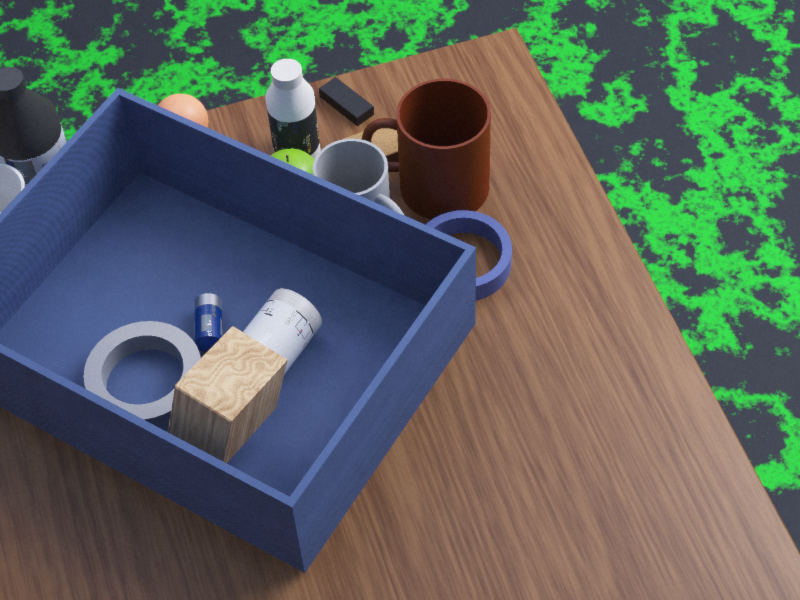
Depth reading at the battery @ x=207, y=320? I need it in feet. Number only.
4.8
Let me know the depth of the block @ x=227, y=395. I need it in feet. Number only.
4.3
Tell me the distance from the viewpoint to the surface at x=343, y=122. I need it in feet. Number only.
5.4
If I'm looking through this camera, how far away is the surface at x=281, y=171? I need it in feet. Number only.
4.8
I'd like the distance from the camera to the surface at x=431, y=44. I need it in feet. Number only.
8.6
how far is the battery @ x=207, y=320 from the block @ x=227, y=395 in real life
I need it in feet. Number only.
0.6
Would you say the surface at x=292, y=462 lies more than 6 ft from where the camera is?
No
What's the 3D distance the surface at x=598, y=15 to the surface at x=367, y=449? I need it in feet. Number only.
4.9
